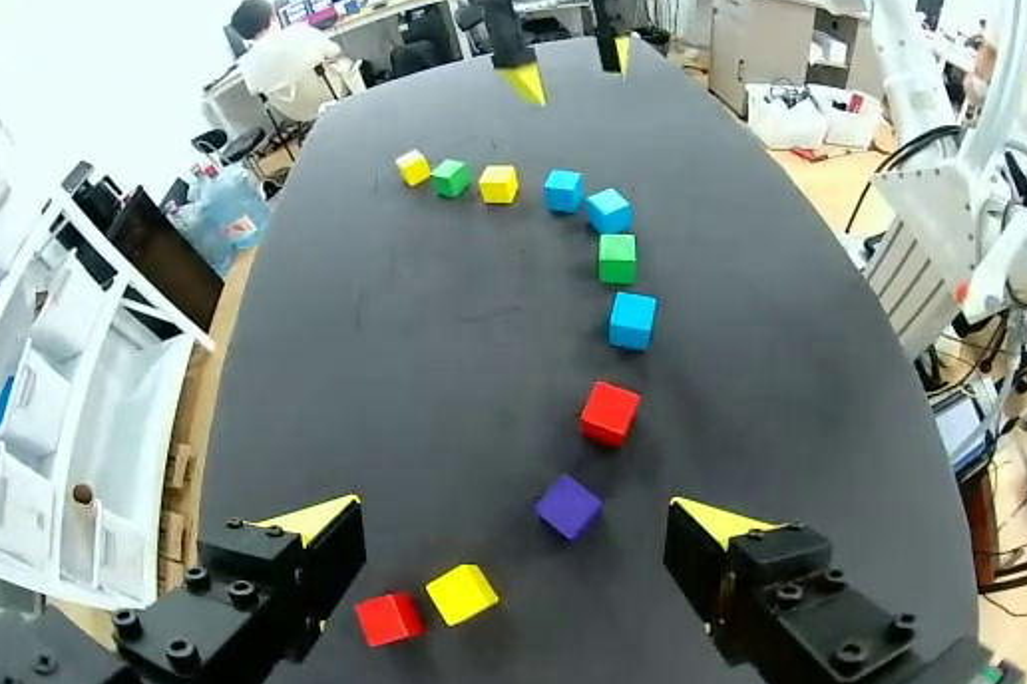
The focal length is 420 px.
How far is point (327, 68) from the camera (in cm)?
160.3
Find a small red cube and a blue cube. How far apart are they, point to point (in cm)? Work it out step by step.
Small red cube: at (610, 406), depth ~ 26.4 cm
Blue cube: at (633, 313), depth ~ 29.7 cm
Gap in the image plane ~ 6.9 cm
Depth gap = 29.7 - 26.4 = 3.3 cm
Total distance = sqrt(gap in the image plane**2 + depth gap**2) = sqrt(6.9**2 + 3.3**2) = 7.6 cm
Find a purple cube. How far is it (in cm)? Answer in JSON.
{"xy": [566, 506], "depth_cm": 23.6}
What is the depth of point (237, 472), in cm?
31.9
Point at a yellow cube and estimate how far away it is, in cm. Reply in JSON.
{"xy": [460, 591], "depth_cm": 22.0}
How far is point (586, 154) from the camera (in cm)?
45.6
